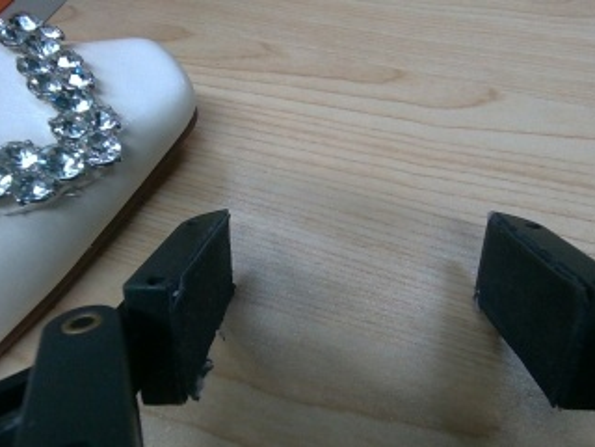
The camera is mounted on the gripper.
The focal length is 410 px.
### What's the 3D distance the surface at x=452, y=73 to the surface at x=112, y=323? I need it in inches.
5.4 inches

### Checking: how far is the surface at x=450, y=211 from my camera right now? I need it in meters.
0.118 meters

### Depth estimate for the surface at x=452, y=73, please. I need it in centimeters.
14.4 centimeters

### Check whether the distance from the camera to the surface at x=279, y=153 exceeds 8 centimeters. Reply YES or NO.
YES

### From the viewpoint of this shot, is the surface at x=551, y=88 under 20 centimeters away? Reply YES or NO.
YES

